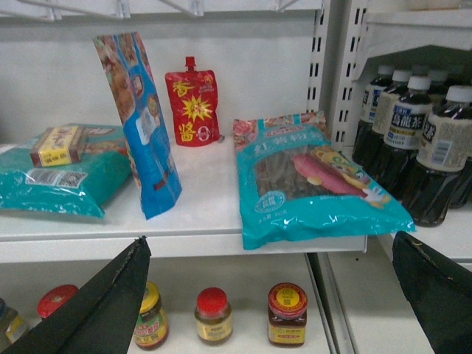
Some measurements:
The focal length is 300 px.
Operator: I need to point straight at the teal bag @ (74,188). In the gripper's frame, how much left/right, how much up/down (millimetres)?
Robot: 220 mm left and 126 mm down
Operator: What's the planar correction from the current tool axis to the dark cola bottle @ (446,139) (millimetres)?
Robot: 269 mm right and 78 mm down
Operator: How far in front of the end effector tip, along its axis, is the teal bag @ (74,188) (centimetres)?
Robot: around 25.0 cm
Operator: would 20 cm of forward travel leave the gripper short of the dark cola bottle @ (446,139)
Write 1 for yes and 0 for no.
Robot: 1
